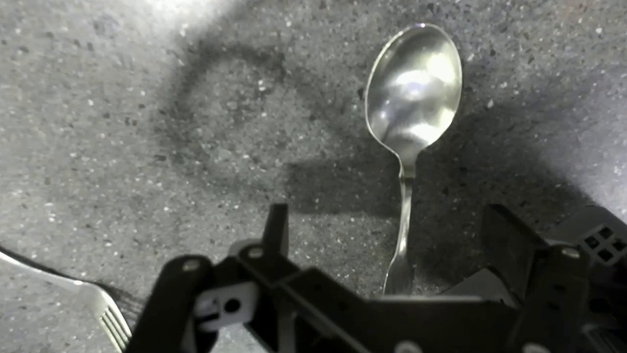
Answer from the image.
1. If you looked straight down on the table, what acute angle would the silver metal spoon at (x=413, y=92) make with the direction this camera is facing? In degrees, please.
Approximately 0°.
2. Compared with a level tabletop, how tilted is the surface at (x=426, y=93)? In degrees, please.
Approximately 6°.
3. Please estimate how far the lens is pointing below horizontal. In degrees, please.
Approximately 61°.
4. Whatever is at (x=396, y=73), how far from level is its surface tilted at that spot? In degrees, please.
Approximately 30°.
